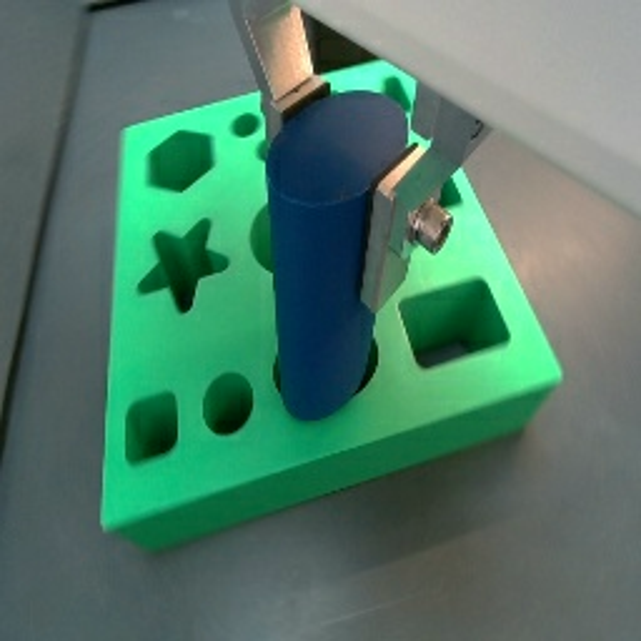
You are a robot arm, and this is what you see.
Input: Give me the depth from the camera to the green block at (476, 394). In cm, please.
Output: 19.3 cm
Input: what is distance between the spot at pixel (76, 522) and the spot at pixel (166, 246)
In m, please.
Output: 0.136 m
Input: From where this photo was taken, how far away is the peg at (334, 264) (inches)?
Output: 4.7 in
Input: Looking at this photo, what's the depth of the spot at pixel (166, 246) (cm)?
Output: 25.8 cm
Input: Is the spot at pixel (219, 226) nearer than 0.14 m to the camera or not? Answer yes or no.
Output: no
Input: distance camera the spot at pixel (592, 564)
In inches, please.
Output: 7.9 in
